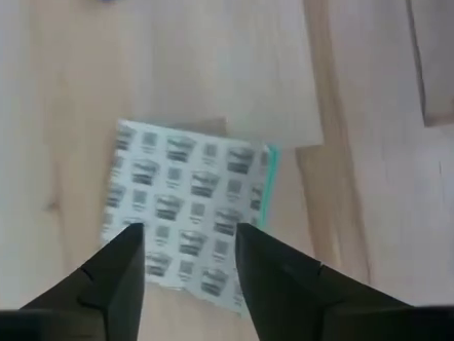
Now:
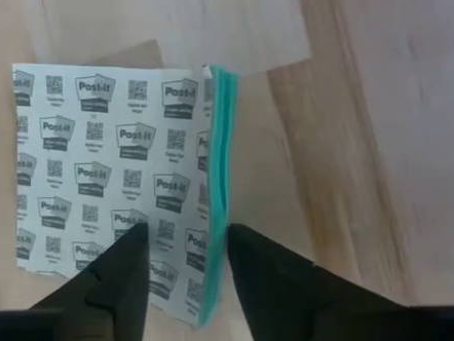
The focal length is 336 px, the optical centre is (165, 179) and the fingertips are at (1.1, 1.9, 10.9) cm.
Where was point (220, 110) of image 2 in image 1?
[267, 170]
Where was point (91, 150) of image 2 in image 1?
[170, 186]
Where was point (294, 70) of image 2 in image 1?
[312, 150]
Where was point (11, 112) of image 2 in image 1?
[107, 153]
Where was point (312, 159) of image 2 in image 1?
[319, 207]
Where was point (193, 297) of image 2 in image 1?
[239, 293]
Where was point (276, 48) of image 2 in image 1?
[302, 135]
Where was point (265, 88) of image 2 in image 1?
[293, 159]
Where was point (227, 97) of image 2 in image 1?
[274, 163]
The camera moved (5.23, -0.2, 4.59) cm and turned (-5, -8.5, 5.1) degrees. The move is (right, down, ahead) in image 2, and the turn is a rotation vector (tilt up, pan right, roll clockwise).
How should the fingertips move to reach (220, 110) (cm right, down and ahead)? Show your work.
Match in image 1: (267, 170)
Lens distortion: small
Corrected for the turn = (267, 170) rotated by (5, 8.5, -5.1) degrees = (323, 127)
Disparity in x = 323 − 220 = 103 px
Pixels from centre = 323 − 165 = 158 px
Depth = (focal length × move right − pixels from centre × move ahead) ÷ disparity = (336 × 5.23 − 158 × 4.59) ÷ 103 = (1757.28 − 725.22) ÷ 103 = 1032.06 ÷ 103 = 10.0 cm
Right of the camera = (x − centre x) × depth ÷ focal length = (220 − 165) × 10.0 ÷ 336 = 1.6 cm
Down from the camera = (y − centre y) × depth ÷ focal length = (110 − 179) × 10.0 ÷ 336 = -2.1 cm
From the fingertips = (right, down, depth) − fingertips = (1.6, -2.1, 10.0) − (1.1, 1.9, 10.9) = (0.5, -4.0, -0.9) cm
Would closing now pinch that exact spot? no
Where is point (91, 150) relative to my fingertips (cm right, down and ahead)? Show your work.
Match in image 1: (170, 186)
Lens distortion: small
Corrected for the turn = (170, 186) rotated by (5, 8.5, -5.1) degrees = (220, 154)
Disparity in x = 220 − 91 = 129 px
Pixels from centre = 220 − 165 = 55 px
Depth = (focal length × move right − pixels from centre × move ahead) ÷ disparity = (336 × 5.23 − 55 × 4.59) ÷ 129 = (1757.28 − 252.45) ÷ 129 = 1504.83 ÷ 129 = 11.7 cm
Right of the camera = (x − centre x) × depth ÷ focal length = (91 − 165) × 11.7 ÷ 336 = -2.6 cm
Down from the camera = (y − centre y) × depth ÷ focal length = (150 − 179) × 11.7 ÷ 336 = -1.0 cm
From the fingertips = (right, down, depth) − fingertips = (-2.6, -1.0, 11.7) − (1.1, 1.9, 10.9) = (-3.7, -2.9, 0.8) cm
Would closing now pinch that exact spot? no
